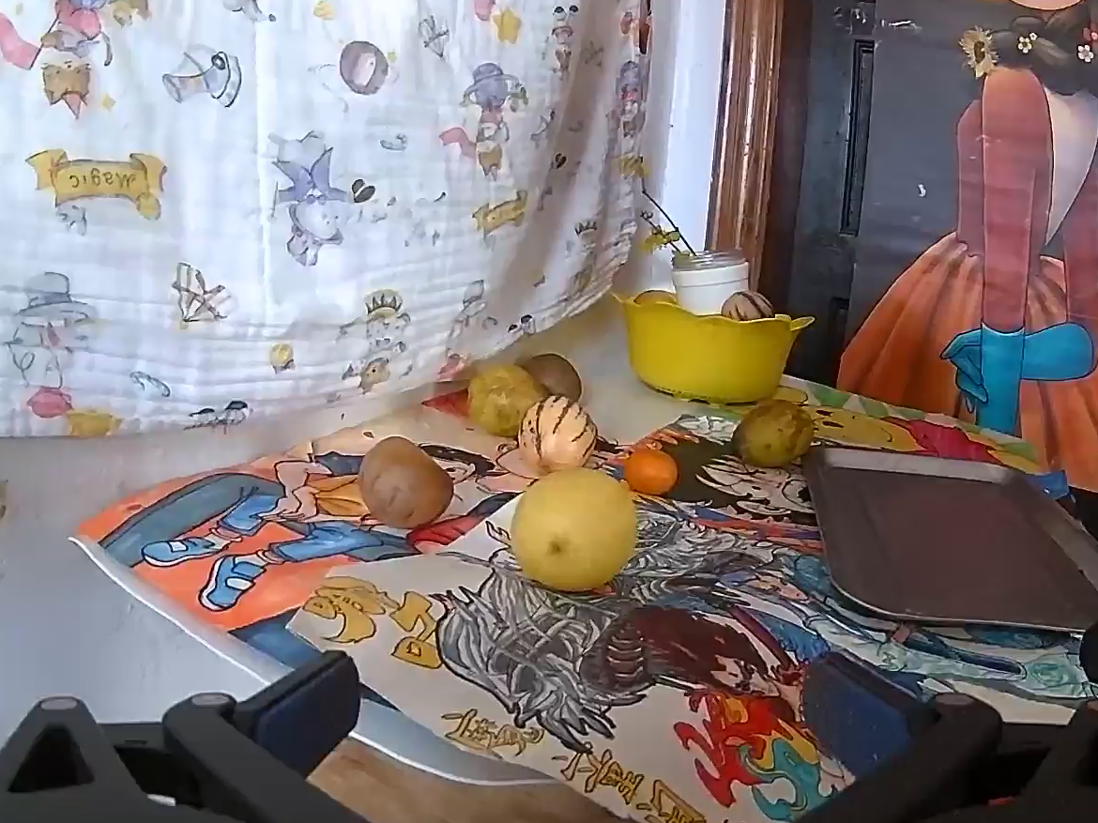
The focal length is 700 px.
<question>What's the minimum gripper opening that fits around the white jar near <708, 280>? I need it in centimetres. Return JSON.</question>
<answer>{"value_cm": 7.7}</answer>
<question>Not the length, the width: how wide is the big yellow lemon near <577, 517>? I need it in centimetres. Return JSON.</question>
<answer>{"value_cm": 5.4}</answer>
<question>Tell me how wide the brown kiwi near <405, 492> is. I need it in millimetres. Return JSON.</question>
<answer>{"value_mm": 49}</answer>
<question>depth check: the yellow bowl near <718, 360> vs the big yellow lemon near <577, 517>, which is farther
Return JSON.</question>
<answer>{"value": "yellow bowl"}</answer>
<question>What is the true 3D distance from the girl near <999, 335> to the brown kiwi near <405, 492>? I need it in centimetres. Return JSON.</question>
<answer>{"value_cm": 94.1}</answer>
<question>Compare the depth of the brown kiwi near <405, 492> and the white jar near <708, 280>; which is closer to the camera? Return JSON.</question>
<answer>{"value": "brown kiwi"}</answer>
